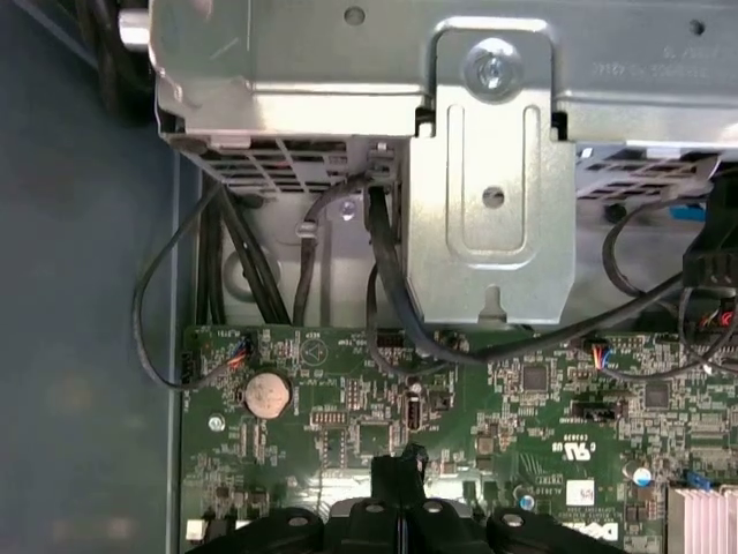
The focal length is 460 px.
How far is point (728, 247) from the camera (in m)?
0.15
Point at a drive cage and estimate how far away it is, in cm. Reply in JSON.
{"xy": [490, 173], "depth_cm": 13.0}
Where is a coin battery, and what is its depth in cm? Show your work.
Position in the image: (266, 396)
Edge pixels: (250, 411), (283, 378)
Apparent span = √((283 − 250)² + (411 − 378)²) = 47 px
Real span ≈ 2.1 cm
Depth = focal length × real span ÷ apparent span = 460 × 2.1 ÷ 47 = 20.6 cm
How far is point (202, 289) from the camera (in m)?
0.22
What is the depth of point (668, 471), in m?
0.21
